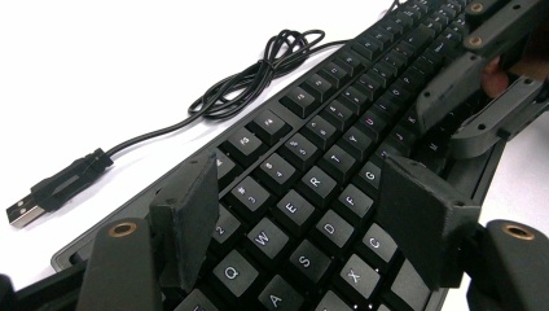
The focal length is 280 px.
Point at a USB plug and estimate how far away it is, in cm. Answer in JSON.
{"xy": [60, 187], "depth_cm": 12.7}
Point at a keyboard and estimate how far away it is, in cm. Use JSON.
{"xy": [303, 254], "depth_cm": 11.7}
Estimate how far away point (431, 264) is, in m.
0.069
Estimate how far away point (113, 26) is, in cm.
21.6
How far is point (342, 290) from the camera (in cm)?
11.4
